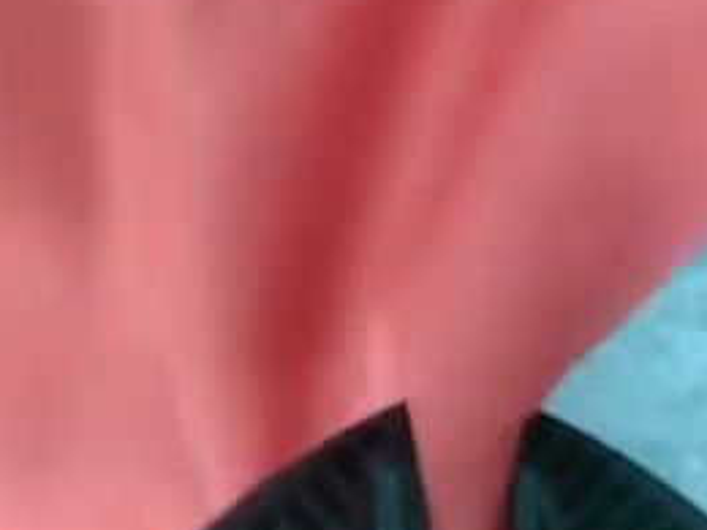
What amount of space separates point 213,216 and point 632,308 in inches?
1.90

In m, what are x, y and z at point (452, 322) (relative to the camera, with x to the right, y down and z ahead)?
(0.011, 0.006, 0.136)

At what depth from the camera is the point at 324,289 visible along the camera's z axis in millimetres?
139

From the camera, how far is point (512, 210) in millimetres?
130

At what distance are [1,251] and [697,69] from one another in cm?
7.8

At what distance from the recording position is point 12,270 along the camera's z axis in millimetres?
143

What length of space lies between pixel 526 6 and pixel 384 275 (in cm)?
3.4

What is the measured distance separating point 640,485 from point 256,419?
48 mm

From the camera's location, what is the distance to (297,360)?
0.14m

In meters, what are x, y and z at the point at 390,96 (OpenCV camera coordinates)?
(0.004, -0.018, 0.129)

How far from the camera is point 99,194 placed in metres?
0.14

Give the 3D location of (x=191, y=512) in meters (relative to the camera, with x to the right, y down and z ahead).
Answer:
(-0.019, 0.030, 0.153)

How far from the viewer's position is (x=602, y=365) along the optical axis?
14.7 centimetres

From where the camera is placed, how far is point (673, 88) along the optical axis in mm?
124

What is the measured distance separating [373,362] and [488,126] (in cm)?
3.2

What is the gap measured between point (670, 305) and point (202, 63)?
0.06m

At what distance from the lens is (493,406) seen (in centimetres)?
13.6

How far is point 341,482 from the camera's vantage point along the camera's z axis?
0.12 m
